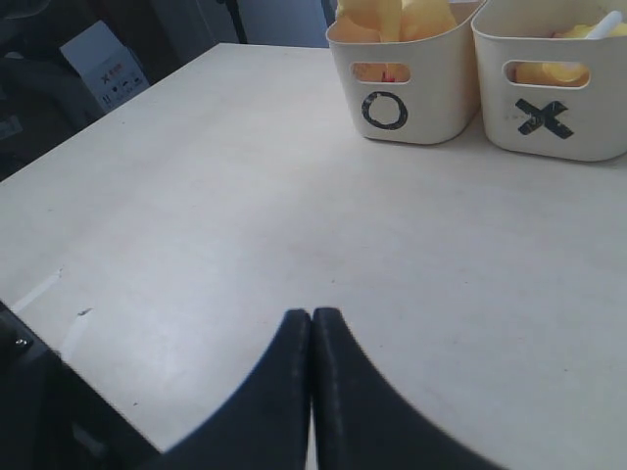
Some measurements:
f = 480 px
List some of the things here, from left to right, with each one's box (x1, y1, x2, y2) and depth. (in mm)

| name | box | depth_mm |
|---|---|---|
| white plastic bin | [327, 0, 483, 144] | 558 |
| white plastic bin | [472, 0, 627, 162] | 479 |
| yellow toy | [515, 12, 627, 87] | 482 |
| white marker | [585, 11, 623, 40] | 403 |

